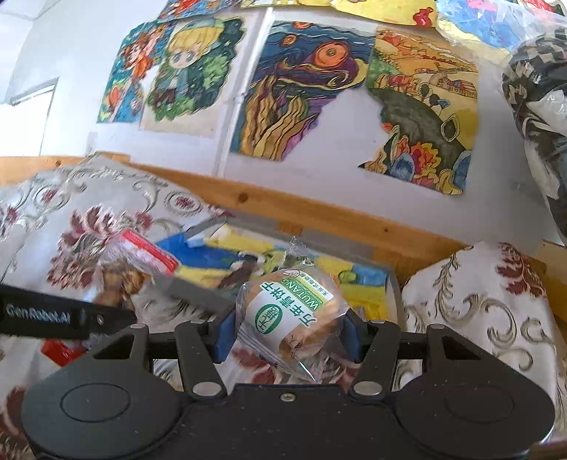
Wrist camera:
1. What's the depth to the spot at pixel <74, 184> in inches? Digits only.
15
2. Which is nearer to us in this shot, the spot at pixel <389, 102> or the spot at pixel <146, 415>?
spot at pixel <146, 415>
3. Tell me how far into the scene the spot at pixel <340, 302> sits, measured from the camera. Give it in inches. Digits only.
5
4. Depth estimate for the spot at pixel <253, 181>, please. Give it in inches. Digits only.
24
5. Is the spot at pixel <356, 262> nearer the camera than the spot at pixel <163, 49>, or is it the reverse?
spot at pixel <356, 262>
